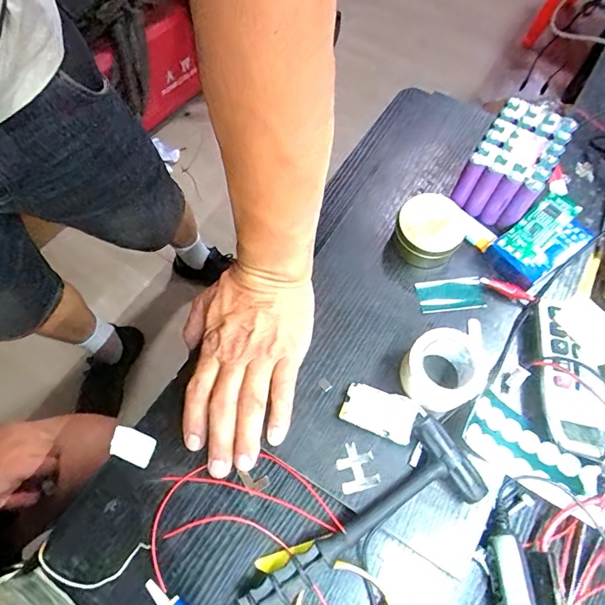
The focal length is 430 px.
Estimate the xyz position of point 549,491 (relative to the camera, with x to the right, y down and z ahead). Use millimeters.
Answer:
(198, 151, 342)

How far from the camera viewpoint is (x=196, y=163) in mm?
1401

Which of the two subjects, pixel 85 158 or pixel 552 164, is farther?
pixel 85 158

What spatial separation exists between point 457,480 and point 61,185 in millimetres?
569

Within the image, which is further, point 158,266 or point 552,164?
point 158,266

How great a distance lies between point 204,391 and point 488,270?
296 mm

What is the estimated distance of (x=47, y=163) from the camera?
523mm

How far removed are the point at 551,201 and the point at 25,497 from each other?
2.355ft

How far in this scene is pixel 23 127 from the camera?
0.477m

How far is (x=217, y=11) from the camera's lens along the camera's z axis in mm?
207

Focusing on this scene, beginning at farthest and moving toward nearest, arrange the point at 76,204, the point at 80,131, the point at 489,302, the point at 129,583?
the point at 76,204 > the point at 80,131 > the point at 489,302 > the point at 129,583

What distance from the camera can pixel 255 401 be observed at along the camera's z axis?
1.132ft

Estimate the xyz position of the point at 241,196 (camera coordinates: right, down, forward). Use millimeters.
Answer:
(-44, -76, 307)

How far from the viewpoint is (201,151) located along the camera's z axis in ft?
4.542

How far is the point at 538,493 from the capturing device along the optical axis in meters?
0.349

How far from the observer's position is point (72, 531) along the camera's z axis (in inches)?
13.37

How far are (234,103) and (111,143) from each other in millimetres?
419

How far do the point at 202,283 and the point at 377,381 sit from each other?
2.993ft

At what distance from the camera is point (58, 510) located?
24.03 inches

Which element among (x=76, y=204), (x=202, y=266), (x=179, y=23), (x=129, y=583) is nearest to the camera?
(x=129, y=583)

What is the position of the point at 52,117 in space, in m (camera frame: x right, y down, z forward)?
(-0.289, -0.214, 0.494)

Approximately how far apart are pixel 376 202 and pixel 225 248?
40.51 inches

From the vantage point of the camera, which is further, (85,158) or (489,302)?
(85,158)
